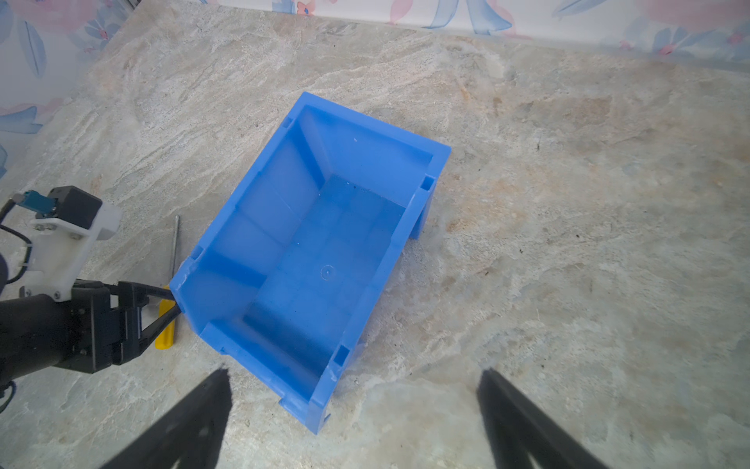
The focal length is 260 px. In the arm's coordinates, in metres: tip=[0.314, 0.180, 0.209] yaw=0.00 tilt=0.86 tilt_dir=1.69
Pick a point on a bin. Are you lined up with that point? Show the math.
Bin: pixel (264, 194)
Spot straight below the gripper: (381, 357)
Offset right in the picture ≈ -0.102 m
Offset up in the picture ≈ 0.138 m
Picture right, in the arm's axes = (cos(yaw), sin(yaw)) = (cos(0.00), sin(0.00)) = (1.000, 0.000)
Picture up, in the arm's axes = (-sin(yaw), cos(yaw)) = (0.000, 1.000)
Move = offset right × picture right + offset up × picture up = -0.102 × (1.000, 0.000) + 0.138 × (0.000, 1.000) = (-0.102, 0.138) m
New position = tip + move = (0.314, 0.180) + (-0.102, 0.138) = (0.212, 0.318) m
Length of the move = √((-0.102)² + 0.138²) = 0.172 m
Lined up (within 0.02 m)? 0.172 ≥ 0.02, so no
